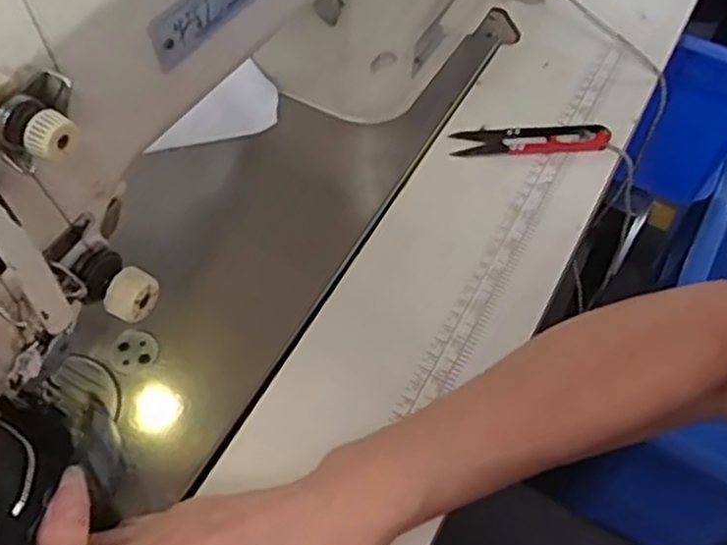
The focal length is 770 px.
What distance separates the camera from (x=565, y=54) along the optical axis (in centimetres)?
55.8

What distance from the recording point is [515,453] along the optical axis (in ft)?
1.138

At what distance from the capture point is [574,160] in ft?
1.638

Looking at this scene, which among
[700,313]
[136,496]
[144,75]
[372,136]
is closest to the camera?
[144,75]

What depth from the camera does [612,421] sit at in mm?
353

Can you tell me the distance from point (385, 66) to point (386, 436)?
0.244 metres

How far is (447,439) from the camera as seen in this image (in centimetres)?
34.9

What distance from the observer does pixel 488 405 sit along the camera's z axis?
359 mm

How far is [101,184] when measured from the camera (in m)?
0.293

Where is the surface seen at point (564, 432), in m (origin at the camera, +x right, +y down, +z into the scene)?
(0.091, 0.072, 0.351)

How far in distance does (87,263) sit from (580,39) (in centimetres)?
41.9

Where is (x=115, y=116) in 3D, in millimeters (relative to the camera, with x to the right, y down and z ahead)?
(-91, -57, 279)

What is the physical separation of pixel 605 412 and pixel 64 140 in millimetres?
256

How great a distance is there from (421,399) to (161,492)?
0.189m

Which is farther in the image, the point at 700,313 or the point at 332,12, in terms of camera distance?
the point at 332,12

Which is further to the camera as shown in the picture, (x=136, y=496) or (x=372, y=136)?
(x=372, y=136)

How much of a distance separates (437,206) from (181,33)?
24.0 centimetres

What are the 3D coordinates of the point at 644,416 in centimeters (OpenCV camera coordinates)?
(12.9, 6.6, 35.4)

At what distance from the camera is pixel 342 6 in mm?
443

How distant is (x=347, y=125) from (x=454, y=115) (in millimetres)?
75

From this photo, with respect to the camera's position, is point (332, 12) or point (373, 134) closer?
point (332, 12)

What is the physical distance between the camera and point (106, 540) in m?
0.337

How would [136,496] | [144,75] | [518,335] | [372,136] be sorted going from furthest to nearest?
[372,136] > [136,496] > [518,335] > [144,75]
